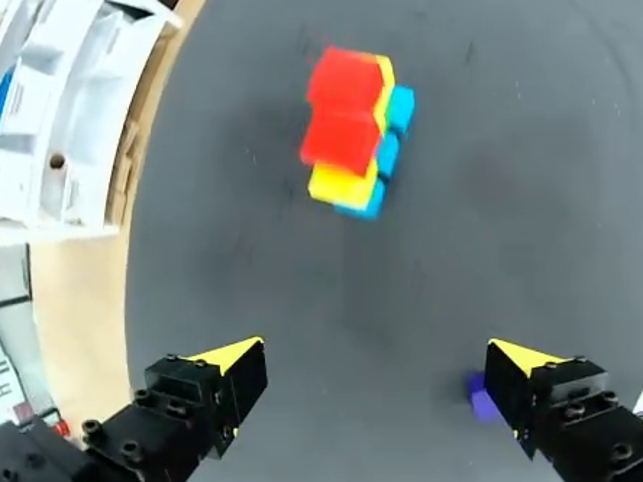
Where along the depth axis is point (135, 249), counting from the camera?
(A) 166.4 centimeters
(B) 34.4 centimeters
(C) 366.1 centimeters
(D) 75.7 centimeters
B
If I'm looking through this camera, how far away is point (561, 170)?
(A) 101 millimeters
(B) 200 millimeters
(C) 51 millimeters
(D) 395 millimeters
B
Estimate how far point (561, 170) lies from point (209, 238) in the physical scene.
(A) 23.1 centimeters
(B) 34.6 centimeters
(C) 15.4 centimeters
B
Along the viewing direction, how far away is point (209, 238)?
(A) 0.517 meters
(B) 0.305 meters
B
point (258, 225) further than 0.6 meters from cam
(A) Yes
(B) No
B
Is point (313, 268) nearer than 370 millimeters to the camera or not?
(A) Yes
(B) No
A
